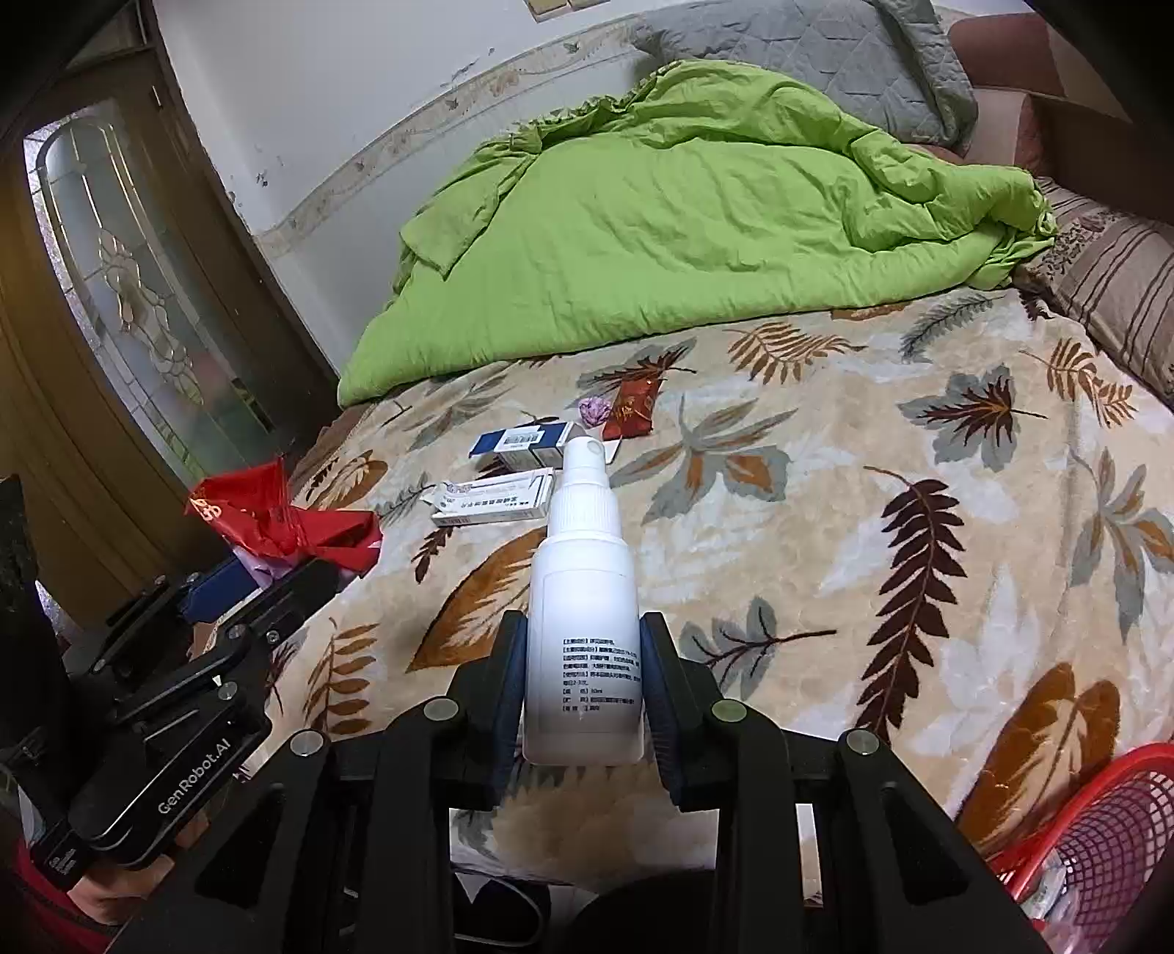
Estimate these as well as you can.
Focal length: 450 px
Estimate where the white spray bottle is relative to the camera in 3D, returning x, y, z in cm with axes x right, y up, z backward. (0.1, -2.5, -10.8)
